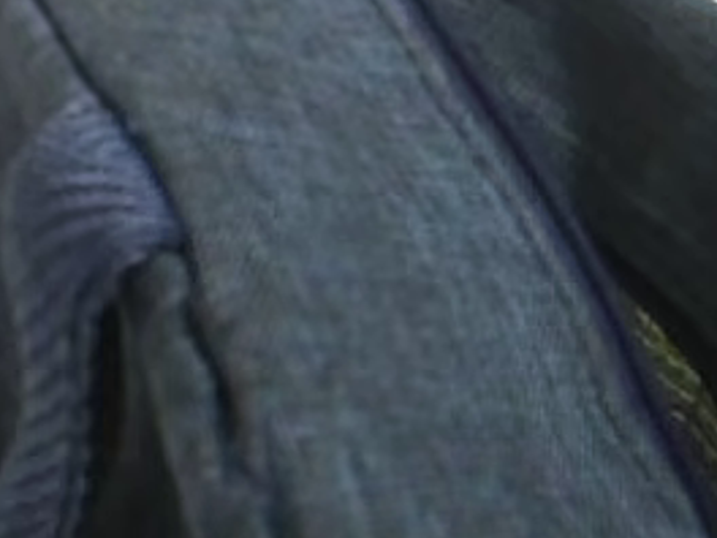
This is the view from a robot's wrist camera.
Operator: Could you estimate how far the spot at (115,240) is from the camera? A rough figure will do.
Robot: 14 cm
Operator: Estimate the distance between the camera and the spot at (387,436). A rough figure will do.
Robot: 13 cm
Operator: Depth comparison between the spot at (468,485) and the spot at (370,145): which is farther?
Robot: the spot at (370,145)
Operator: the spot at (414,319) further than 9 cm from cam
Write 1 for yes and 0 for no.
Robot: 1
Operator: Any idea how far the spot at (414,319) is from the spot at (115,240)? A rough figure will do.
Robot: 3 cm
Operator: Are the camera and the spot at (520,25) more than 12 cm apart? Write 1 for yes and 0 for no.
Robot: 1
Operator: Between the spot at (520,25) and the spot at (370,145), what's the distance? A rough figure will do.
Robot: 10 cm
